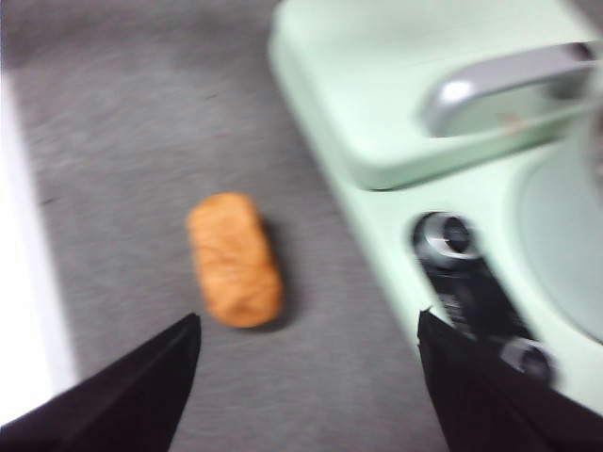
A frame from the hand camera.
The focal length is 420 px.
the potato at pixel x=235, y=260 lateral position vs fingertips:
left: 4.8 cm
fingertip advance needed to reach the potato at pixel x=235, y=260:
14.0 cm
